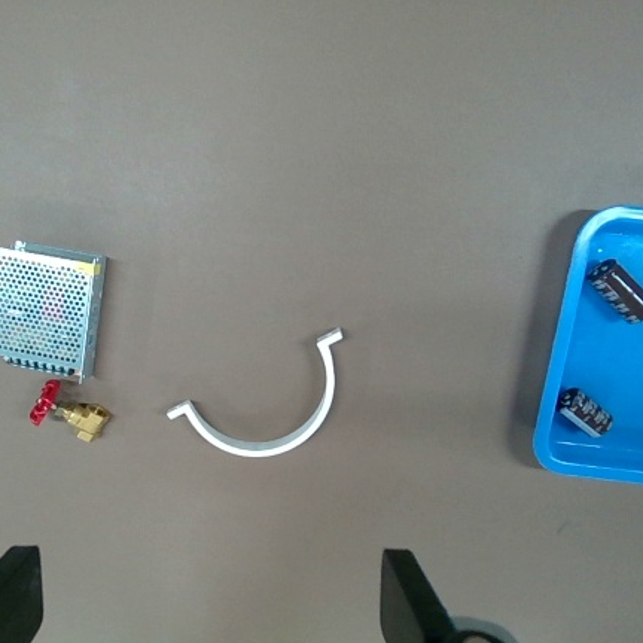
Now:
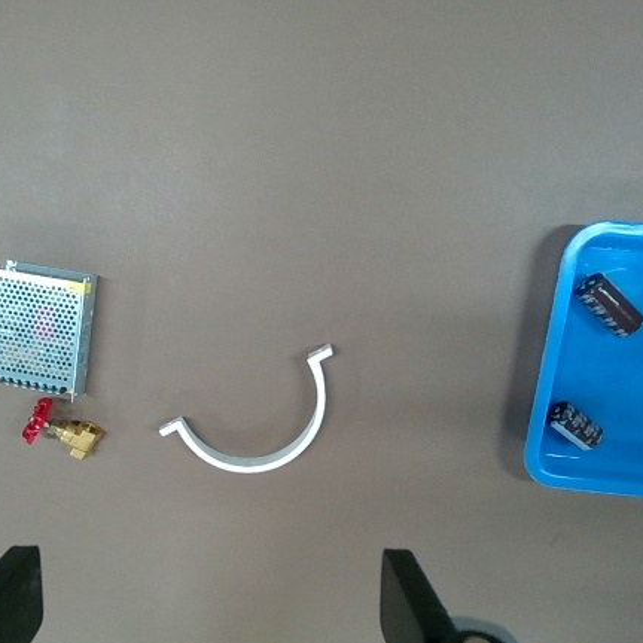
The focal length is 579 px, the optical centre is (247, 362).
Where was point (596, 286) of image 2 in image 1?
[608, 272]
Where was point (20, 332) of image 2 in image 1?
[28, 313]
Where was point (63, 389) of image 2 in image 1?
[71, 370]
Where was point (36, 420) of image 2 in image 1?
[44, 401]
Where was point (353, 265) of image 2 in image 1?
[364, 249]
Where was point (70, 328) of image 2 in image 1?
[79, 309]
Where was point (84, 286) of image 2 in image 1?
[93, 267]
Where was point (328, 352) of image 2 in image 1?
[337, 335]
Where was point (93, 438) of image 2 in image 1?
[100, 420]
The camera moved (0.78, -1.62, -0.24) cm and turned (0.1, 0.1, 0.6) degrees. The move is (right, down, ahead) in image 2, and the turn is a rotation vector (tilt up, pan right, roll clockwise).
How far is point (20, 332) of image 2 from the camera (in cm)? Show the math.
Same point in image 1: (28, 313)
Lens distortion: small
With the camera's turn undone = (28, 313) rotated by (-0.1, -0.1, -0.6) degrees = (26, 316)
Disparity in y = 316 - 332 = -16 px
Pixels from centre = 316 - 362 = -46 px
Depth = (focal length × move down - pixels from centre × move ahead) / disparity = (579 × (-1.62) - (-46) × (-0.24)) / (-16) = (-937.98 - 11.04) / (-16) = -949.02 / (-16) = 59.3 cm
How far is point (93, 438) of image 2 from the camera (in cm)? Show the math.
Same point in image 1: (100, 420)
Lens distortion: small
With the camera's turn undone = (100, 420) rotated by (-0.1, -0.1, -0.6) degrees = (100, 423)
Disparity in y = 423 - 438 = -15 px
Pixels from centre = 423 - 362 = 61 px
Depth = (focal length × move down - pixels from centre × move ahead) / disparity = (579 × (-1.62) - 61 × (-0.24)) / (-15) = (-937.98 - (-14.64)) / (-15) = -923.34 / (-15) = 61.6 cm
